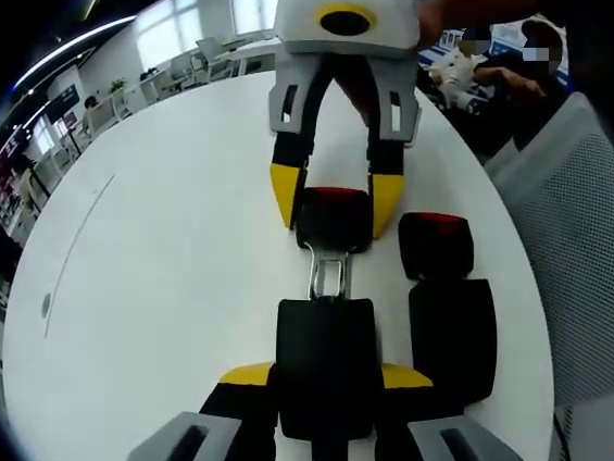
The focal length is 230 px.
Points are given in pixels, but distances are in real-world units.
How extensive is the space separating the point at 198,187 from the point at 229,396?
21.3cm

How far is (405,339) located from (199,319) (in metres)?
0.144

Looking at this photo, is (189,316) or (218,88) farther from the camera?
(218,88)

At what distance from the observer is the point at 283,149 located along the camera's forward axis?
15.7cm

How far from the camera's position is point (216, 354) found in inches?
5.07

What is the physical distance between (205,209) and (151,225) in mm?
69

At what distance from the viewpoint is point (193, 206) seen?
0.211m

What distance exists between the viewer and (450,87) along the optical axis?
1.075 metres

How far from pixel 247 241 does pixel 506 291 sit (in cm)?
22.3

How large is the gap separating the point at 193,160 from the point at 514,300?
37.8 centimetres

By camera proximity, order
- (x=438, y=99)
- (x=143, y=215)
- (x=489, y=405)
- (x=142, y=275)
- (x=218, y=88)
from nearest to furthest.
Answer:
1. (x=489, y=405)
2. (x=142, y=275)
3. (x=143, y=215)
4. (x=218, y=88)
5. (x=438, y=99)

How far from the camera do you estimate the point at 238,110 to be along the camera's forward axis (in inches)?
13.63

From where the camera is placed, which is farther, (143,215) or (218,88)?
(218,88)

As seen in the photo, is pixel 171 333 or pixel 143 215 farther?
pixel 143 215

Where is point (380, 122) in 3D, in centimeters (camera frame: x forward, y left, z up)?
(13.5, -4.7, 7.3)

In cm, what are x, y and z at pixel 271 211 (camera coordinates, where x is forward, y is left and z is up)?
(19.6, 3.1, 1.7)

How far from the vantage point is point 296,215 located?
0.178m

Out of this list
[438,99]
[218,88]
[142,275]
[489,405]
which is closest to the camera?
[489,405]

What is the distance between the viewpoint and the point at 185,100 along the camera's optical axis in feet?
1.518

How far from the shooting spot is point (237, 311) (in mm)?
147

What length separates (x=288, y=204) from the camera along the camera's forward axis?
17.0cm

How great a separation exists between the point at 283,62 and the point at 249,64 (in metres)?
2.141

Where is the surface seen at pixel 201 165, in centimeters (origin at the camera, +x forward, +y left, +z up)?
(25.2, 12.9, 8.1)
